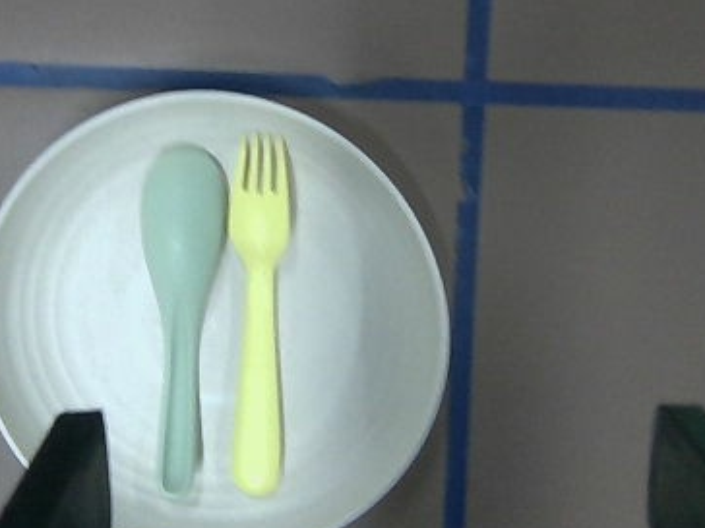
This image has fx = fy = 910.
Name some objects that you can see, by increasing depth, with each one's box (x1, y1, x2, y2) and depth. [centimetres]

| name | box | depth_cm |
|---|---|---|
| yellow fork | [229, 133, 291, 497] | 37.7 |
| green spoon | [141, 145, 227, 497] | 38.1 |

